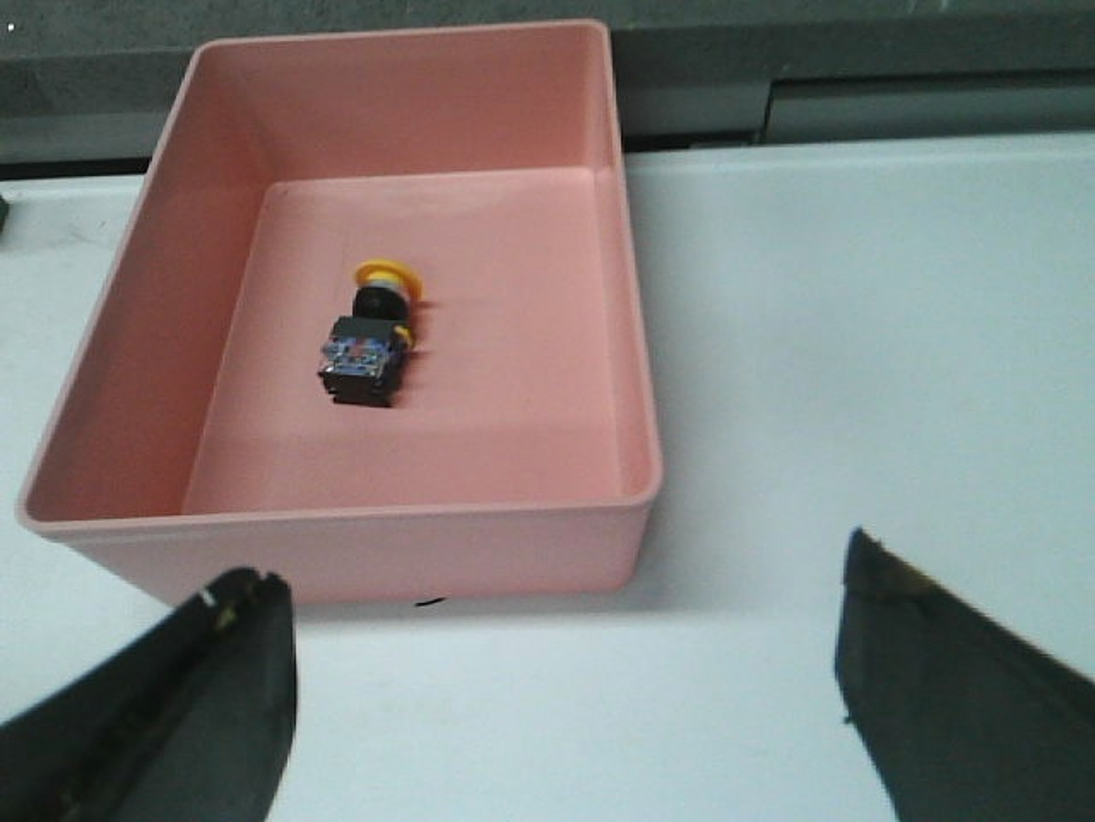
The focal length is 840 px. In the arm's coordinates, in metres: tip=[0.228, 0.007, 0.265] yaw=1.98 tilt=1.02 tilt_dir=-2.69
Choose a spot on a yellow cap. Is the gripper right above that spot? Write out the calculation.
Yellow cap: at (373, 269)
Going straight down, the gripper lands: below the image
Gap right in the image ~ -0.113 m
Gap up in the image ~ 0.293 m
Image right, in the arm's axes = (cos(yaw), sin(yaw)) = (cos(1.98), sin(1.98)) = (-0.398, 0.917)
Image up, in the arm's axes = (-sin(yaw), cos(yaw)) = (-0.917, -0.398)
Move = gap right * image right + gap up * image up = -0.113 * (-0.398, 0.917) + 0.293 * (-0.917, -0.398) = (-0.224, -0.220) m
Goal = tip + move = (0.228, 0.007) + (-0.224, -0.220) = (0.004, -0.213) m
Distance to move = sqrt((-0.224)**2 + (-0.220)**2) = 0.314 m
Lined up (within 0.02 m)? 0.314 >= 0.02, so no
